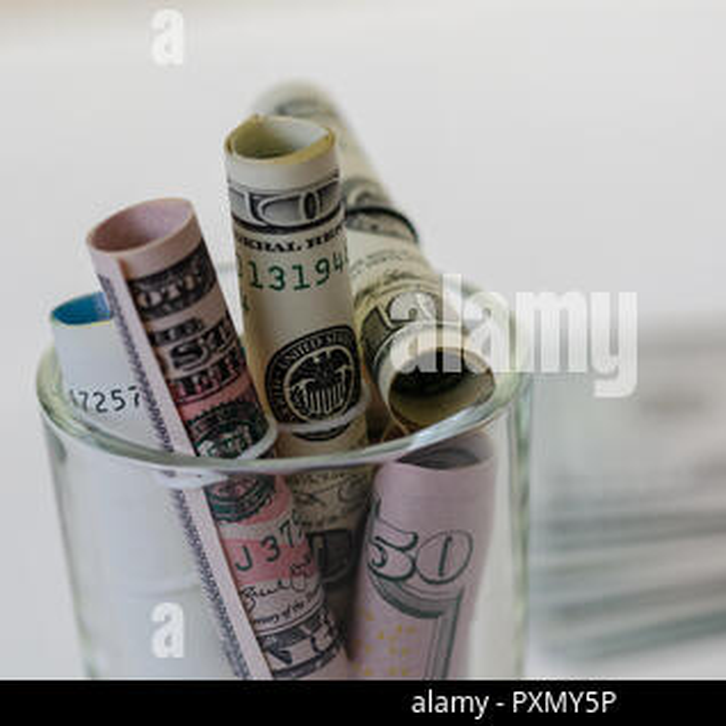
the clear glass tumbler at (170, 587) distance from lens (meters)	0.315
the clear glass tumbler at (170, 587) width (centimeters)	7.8
